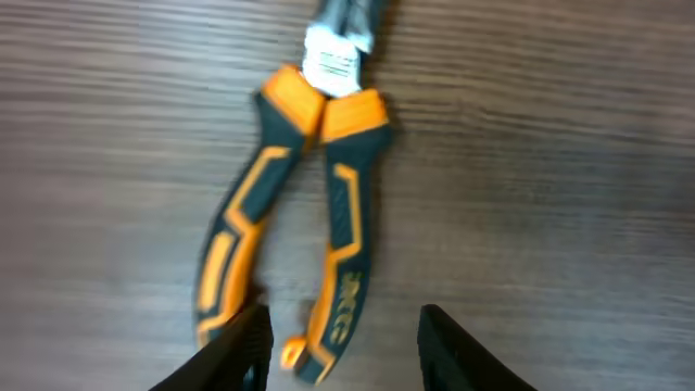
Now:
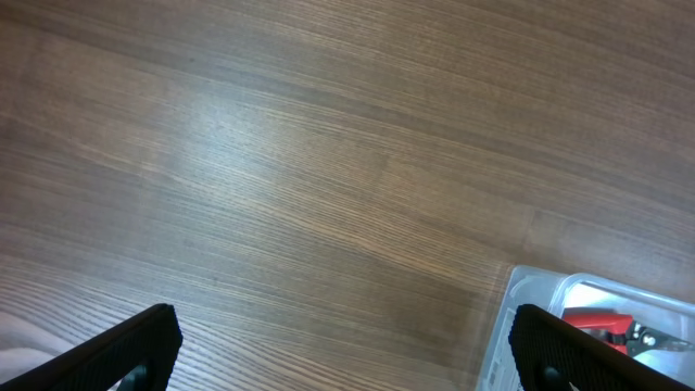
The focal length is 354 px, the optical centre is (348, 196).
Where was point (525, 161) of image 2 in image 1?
out of view
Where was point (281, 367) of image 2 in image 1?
out of view
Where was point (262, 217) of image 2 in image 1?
[167, 93]
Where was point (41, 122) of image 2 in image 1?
out of view
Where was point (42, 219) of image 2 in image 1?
out of view
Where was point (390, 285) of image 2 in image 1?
[577, 204]
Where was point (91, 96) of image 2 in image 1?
out of view
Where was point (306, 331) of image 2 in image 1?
[366, 355]
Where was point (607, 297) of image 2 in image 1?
out of view
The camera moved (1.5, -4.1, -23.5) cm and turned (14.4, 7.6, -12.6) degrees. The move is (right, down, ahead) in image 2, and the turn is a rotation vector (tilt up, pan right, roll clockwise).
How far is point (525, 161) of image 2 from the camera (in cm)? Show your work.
In image 1: out of view, so can't triangulate
Depth ≈ 36.2 cm
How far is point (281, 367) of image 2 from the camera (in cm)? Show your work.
In image 1: out of view, so can't triangulate
Depth ≈ 35.4 cm
